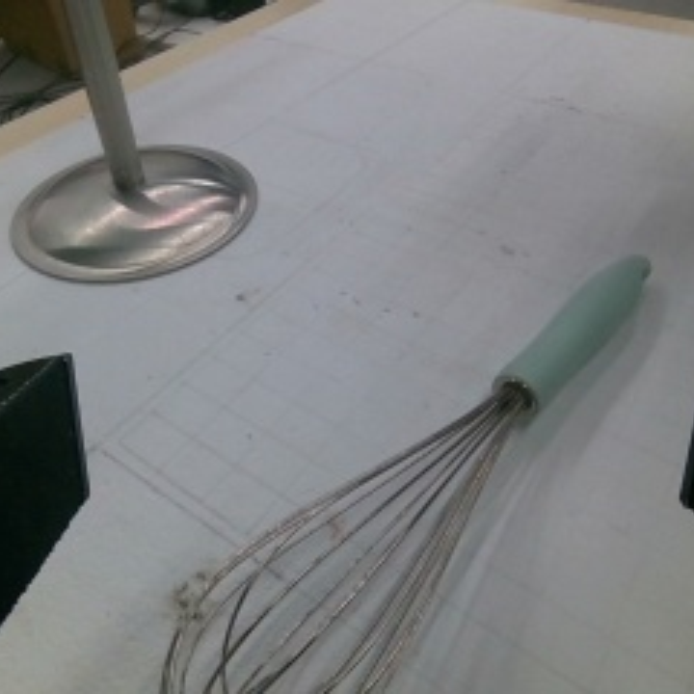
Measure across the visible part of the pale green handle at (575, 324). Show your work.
Real size ≈ 2.4 cm
Endpoints: (560, 309), (599, 348)
Size in the image = √((599 - 560)² + (348 - 309)²) = 55 px
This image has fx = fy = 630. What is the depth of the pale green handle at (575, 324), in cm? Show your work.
Distance from the camera = focal length · real size / size in the image = 630 · 2.4 / 55 = 27.5 cm
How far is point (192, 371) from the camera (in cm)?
28.8
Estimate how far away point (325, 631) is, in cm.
20.4
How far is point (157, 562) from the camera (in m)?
0.22
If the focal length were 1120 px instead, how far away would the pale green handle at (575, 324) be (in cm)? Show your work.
Distance from the camera = focal length · real size / size in the image = 1120 · 2.4 / 55 = 48.9 cm
